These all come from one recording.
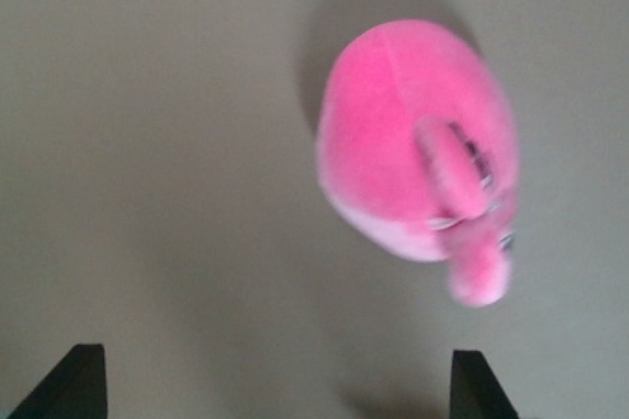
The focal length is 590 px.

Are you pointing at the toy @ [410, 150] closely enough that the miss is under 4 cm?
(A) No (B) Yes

A

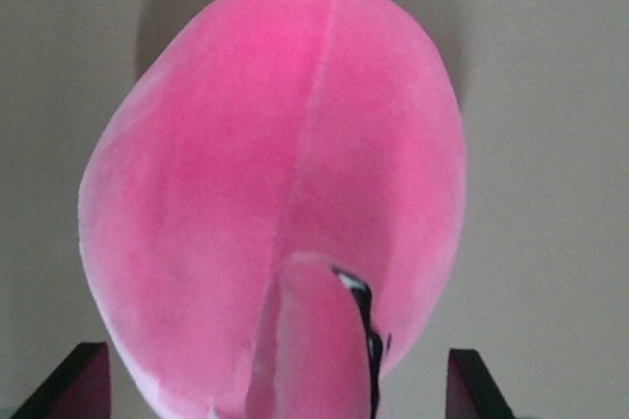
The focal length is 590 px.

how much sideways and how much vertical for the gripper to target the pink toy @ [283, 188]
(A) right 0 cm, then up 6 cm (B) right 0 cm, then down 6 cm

A

